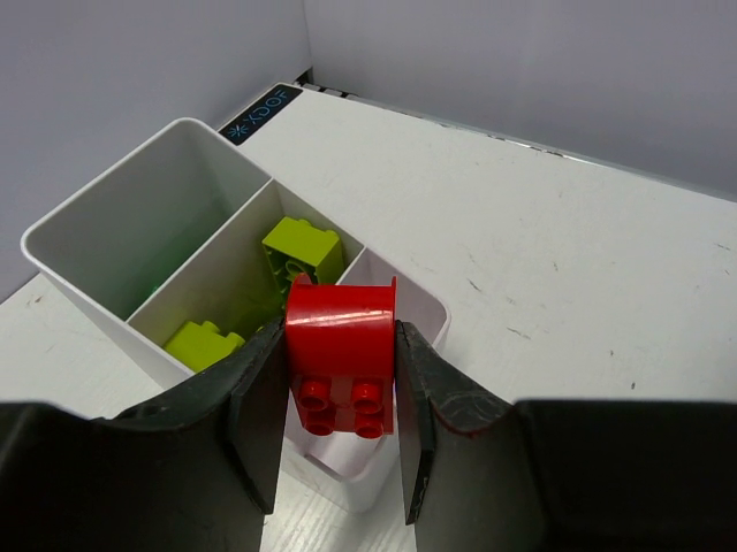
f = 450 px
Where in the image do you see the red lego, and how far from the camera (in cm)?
(341, 343), 12.9 cm
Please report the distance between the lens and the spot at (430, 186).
Close to 37.3 cm.
